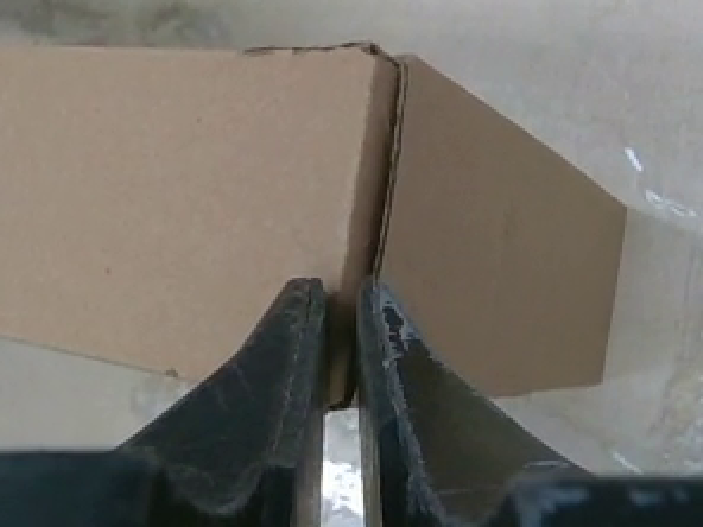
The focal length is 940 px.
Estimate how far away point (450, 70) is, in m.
0.352
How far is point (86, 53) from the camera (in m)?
0.185
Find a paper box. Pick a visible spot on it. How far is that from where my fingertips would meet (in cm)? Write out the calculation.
Where the fingertips would meet: pixel (342, 298), depth ≈ 14.9 cm
Paper box: pixel (112, 205), depth ≈ 17.3 cm
Ahead = object depth - fingertip depth = 17.3 - 14.9 = 2.4 cm
Right of the fingertips ≈ -4.3 cm
Down from the fingertips ≈ -1.4 cm
Distance = √(ahead² + right² + down²) = √(2.4² + (-4.3)² + (-1.4)²) = 5.1 cm
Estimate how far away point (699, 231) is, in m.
0.302
